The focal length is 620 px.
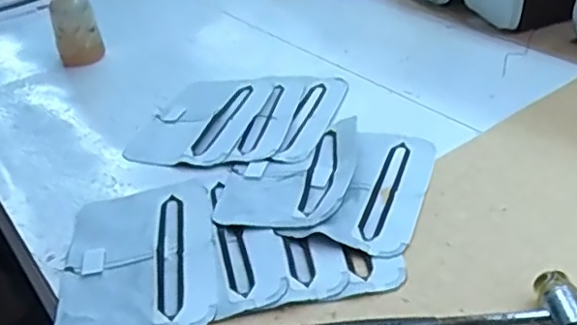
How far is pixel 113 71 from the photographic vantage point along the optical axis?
2.867ft

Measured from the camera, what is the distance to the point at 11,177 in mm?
637

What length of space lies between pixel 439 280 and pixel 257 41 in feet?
1.758

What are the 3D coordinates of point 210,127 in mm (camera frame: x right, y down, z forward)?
(-89, -41, 707)

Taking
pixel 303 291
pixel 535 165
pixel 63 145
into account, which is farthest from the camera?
pixel 63 145

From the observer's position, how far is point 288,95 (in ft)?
2.501

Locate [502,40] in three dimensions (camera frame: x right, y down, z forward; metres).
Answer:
(0.290, -0.166, 0.833)

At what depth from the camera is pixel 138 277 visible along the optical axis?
52.1 cm

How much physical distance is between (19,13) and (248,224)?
78.3 centimetres

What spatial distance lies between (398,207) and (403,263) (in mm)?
72

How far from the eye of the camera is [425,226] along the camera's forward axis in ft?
1.811

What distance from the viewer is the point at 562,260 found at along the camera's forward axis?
1.650 ft

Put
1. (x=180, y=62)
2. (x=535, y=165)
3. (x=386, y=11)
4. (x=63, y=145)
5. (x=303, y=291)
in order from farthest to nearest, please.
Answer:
(x=386, y=11) → (x=180, y=62) → (x=63, y=145) → (x=535, y=165) → (x=303, y=291)

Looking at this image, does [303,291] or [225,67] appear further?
[225,67]

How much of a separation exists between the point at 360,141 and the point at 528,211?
18.3cm

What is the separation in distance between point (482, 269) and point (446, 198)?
93mm

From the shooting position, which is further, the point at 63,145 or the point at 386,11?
the point at 386,11

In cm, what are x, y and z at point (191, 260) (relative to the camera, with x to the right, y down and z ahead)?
(-8.4, 8.5, 53.0)

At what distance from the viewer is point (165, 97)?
2.562ft

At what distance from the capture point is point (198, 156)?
67.0 centimetres

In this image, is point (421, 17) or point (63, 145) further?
point (421, 17)

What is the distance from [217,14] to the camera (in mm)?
1003

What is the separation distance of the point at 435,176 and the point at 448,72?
0.224 m
